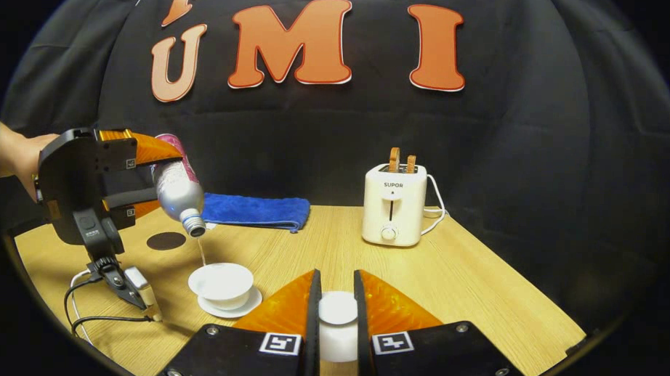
[INFO] the white toaster_width: 4.7 in
[INFO] est. distance the white toaster at 394,189 to the blue cloth at 243,210: 16.6 in
[INFO] the white toaster depth: 16.3 in
